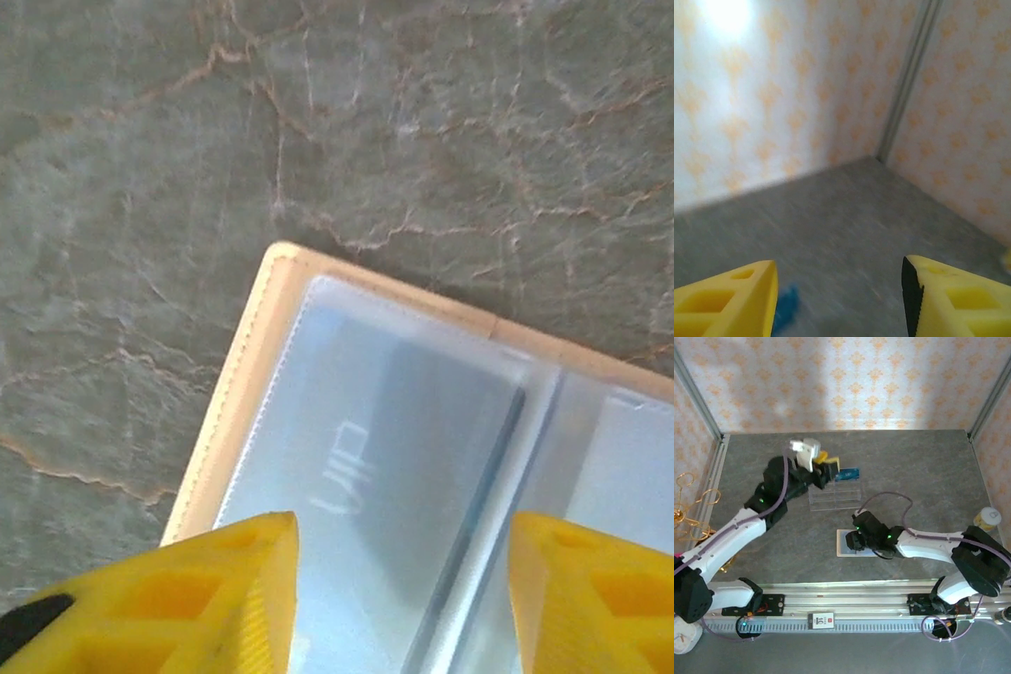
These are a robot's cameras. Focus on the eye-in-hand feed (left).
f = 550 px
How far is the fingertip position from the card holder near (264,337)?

2.5 inches

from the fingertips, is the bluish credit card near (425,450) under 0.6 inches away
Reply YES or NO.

NO

